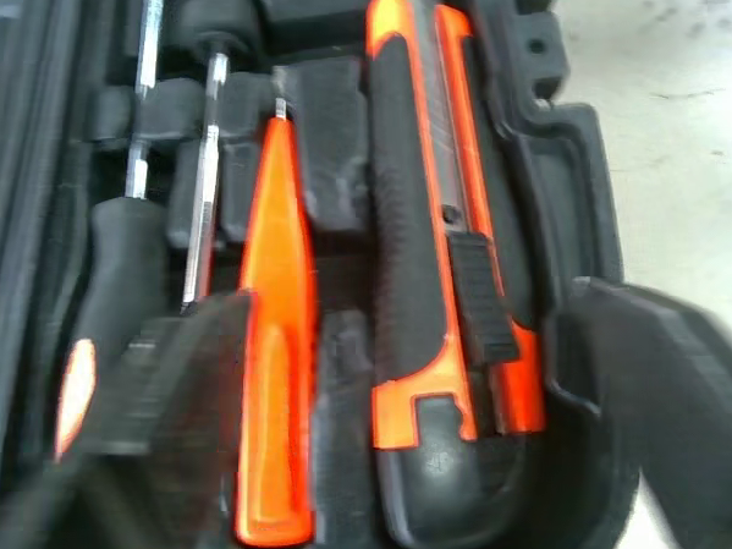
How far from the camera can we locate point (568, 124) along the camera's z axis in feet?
0.38

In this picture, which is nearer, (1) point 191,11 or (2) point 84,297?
(2) point 84,297

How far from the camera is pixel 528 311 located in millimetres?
112

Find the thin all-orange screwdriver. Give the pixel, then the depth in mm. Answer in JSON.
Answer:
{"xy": [275, 351], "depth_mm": 110}

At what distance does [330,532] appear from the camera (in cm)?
9.8

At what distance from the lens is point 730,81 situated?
0.14 metres

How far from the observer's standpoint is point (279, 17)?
0.495 ft

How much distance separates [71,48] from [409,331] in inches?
5.09

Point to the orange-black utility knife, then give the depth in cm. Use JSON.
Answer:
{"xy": [442, 240], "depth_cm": 11.1}

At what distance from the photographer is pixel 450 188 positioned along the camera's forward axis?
0.388 feet

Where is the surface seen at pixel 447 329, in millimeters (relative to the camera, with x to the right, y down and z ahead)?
(17, 12, 102)

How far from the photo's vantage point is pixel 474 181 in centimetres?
12.1

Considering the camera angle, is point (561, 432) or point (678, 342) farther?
point (561, 432)

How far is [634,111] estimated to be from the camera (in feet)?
0.46

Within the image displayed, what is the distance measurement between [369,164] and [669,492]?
93 mm

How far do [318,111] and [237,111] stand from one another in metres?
0.02

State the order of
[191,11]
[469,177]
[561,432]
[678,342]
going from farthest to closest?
1. [191,11]
2. [469,177]
3. [561,432]
4. [678,342]

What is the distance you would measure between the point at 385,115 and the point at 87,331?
8.8 cm

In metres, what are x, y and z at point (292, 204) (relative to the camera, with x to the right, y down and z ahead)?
(-0.019, -0.018, 0.124)
